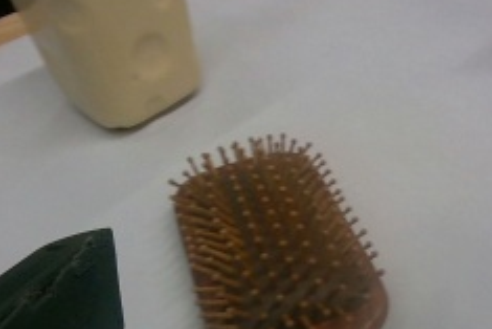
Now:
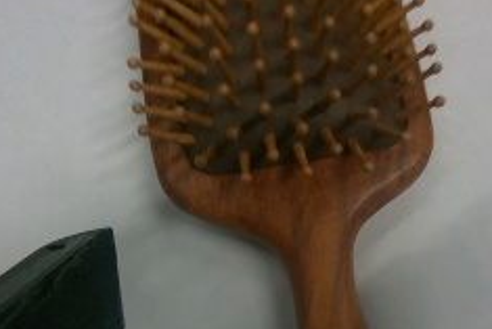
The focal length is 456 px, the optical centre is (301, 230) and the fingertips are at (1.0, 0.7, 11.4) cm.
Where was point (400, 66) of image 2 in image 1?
[354, 257]
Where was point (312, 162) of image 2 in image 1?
[314, 325]
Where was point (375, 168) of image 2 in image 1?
[354, 320]
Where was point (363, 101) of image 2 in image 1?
[336, 282]
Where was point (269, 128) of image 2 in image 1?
[282, 311]
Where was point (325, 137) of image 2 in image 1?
[319, 307]
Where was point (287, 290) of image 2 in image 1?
out of view
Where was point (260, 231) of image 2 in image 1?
out of view
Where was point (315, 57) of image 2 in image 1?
[302, 264]
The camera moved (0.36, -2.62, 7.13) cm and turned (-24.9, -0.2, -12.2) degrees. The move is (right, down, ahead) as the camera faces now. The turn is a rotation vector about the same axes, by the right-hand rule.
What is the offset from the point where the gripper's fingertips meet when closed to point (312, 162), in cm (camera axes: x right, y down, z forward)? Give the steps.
Match in image 1: (314, 325)
Lens distortion: small
Corrected for the turn = (314, 325) rotated by (24.9, 0.2, 12.2) degrees = (317, 126)
Shift in y = 126 - 162 = -36 px
Pixels from centre = 126 - 230 = -104 px
Depth = (focal length × move down - pixels from centre × move ahead) / shift = (456 × (-2.62) - (-104) × 7.13) / (-36) = (-1194.72 - (-741.52)) / (-36) = -453.2 / (-36) = 12.6 cm
Right of the camera = (x - centre x) × depth / focal length = (312 - 301) × 12.6 / 456 = 0.3 cm
Down from the camera = (y - centre y) × depth / focal length = (162 - 230) × 12.6 / 456 = -1.9 cm
Offset = (right, down, depth) - fingertips = (0.3, -1.9, 12.6) - (1.0, 0.7, 11.4) = (-0.7, -2.6, 1.2) cm
Would the fingertips close on that exact spot? no
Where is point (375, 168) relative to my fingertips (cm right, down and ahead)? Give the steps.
Match in image 1: (354, 320)
Lens distortion: small
Corrected for the turn = (354, 320) rotated by (24.9, 0.2, 12.2) degrees = (357, 130)
Shift in y = 130 - 168 = -38 px
Pixels from centre = 130 - 230 = -100 px
Depth = (focal length × move down - pixels from centre × move ahead) / shift = (456 × (-2.62) - (-100) × 7.13) / (-38) = (-1194.72 - (-713)) / (-38) = -481.72 / (-38) = 12.7 cm
Right of the camera = (x - centre x) × depth / focal length = (375 - 301) × 12.7 / 456 = 2.1 cm
Down from the camera = (y - centre y) × depth / focal length = (168 - 230) × 12.7 / 456 = -1.7 cm
Offset = (right, down, depth) - fingertips = (2.1, -1.7, 12.7) - (1.0, 0.7, 11.4) = (1.1, -2.4, 1.3) cm
Would the fingertips close on that exact spot? no
